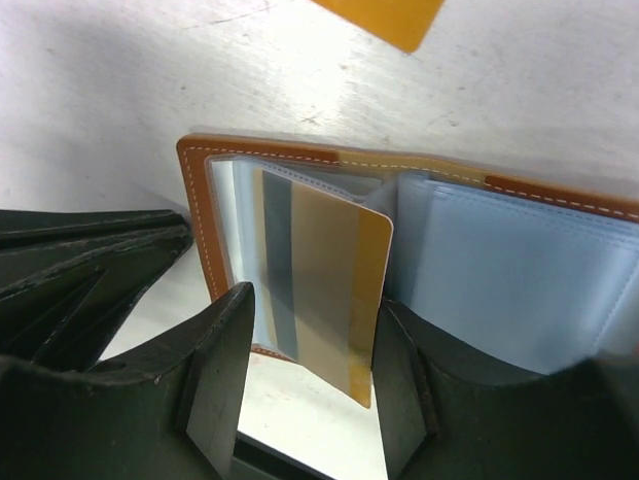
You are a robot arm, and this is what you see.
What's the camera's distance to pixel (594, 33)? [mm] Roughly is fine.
Around 96 millimeters.
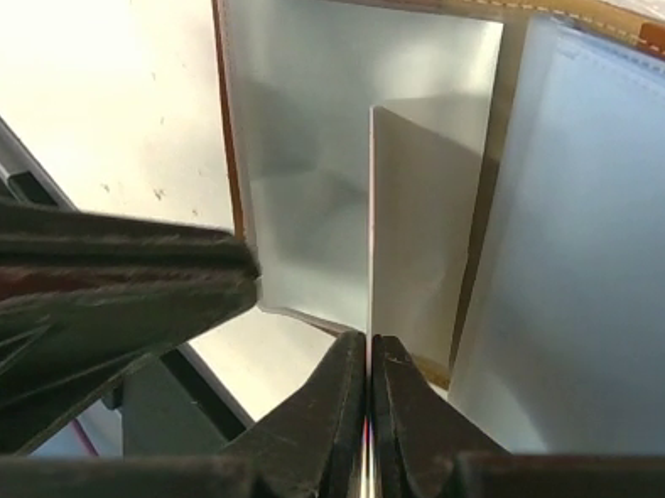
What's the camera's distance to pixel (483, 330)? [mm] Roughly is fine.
Around 150 millimeters.
